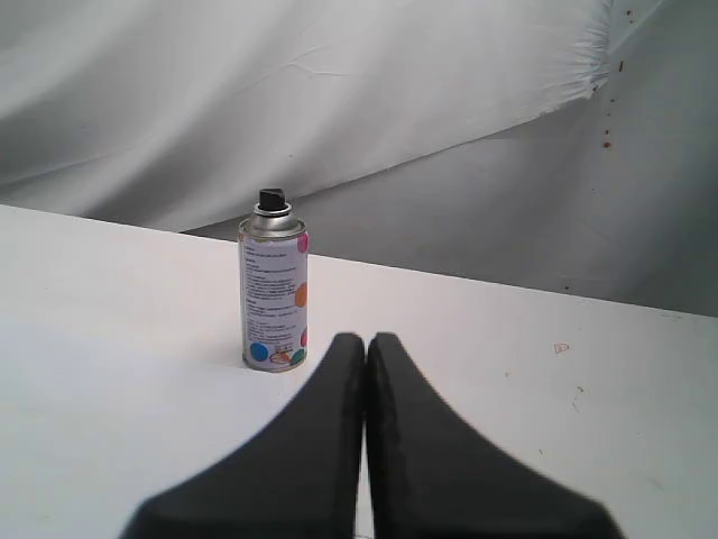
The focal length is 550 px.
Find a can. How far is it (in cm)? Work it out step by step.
Pixel: (275, 294)
Opposite edges: (273, 189), (273, 372)
Size in the image = 372 - 189 = 183 px
True size ≈ 16.4 cm
Depth = focal length * true size / size in the image = 550 * 16.4 / 183 = 49.3 cm
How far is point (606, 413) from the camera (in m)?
0.46
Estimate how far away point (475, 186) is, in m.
0.96
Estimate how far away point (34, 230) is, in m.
0.81
